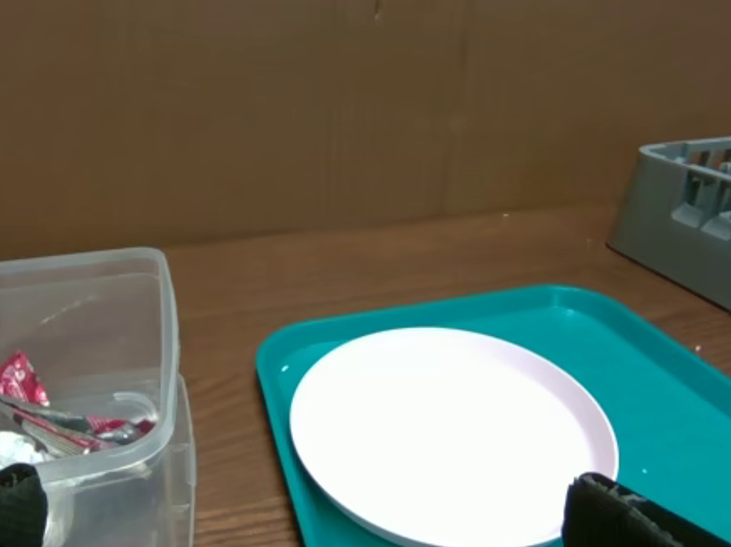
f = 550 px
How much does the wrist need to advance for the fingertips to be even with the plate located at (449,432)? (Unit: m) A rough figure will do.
Approx. 0.20 meters.
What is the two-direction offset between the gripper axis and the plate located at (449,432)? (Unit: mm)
Right by 88 millimeters, down by 148 millimeters.
